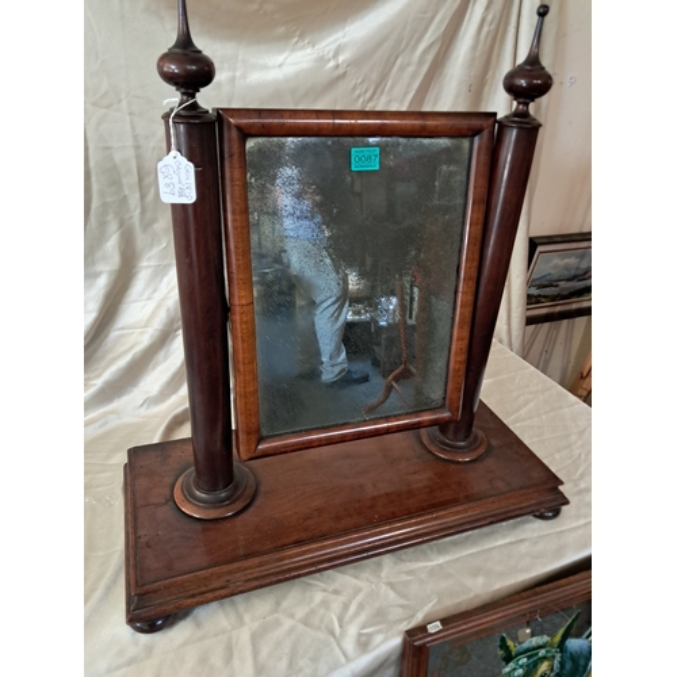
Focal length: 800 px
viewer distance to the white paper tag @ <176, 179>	30.7 inches.
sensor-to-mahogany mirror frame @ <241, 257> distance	32.6 inches.
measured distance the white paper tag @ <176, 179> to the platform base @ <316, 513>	17.6 inches.
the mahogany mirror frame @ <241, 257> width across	14.6 inches.
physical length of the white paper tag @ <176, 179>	2.0 inches.
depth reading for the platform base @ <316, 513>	39.0 inches.
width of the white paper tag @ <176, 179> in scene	1.4 inches.
